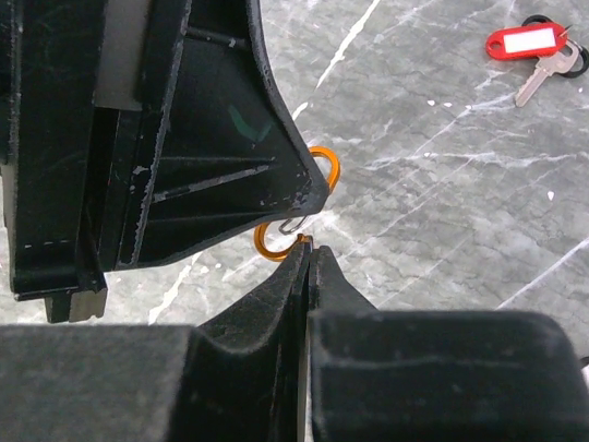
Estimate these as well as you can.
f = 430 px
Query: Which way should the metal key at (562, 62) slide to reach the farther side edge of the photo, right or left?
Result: left
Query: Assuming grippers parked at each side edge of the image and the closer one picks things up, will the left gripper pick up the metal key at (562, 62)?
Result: no
